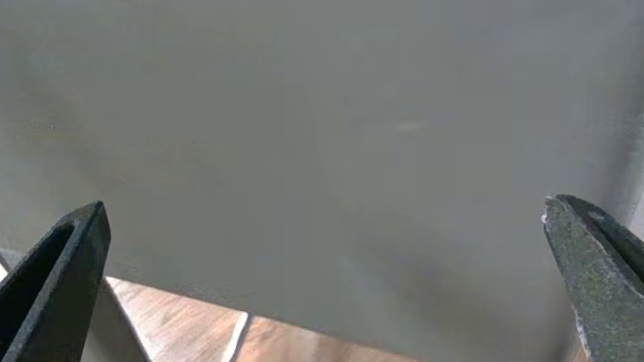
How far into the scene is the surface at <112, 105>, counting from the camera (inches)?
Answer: 9.1
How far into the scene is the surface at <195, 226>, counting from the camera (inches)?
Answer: 10.8
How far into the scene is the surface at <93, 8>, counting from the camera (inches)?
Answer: 7.7
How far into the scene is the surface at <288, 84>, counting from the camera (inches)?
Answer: 7.4
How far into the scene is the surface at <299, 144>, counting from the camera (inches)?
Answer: 8.2
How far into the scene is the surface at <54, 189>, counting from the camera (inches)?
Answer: 11.8
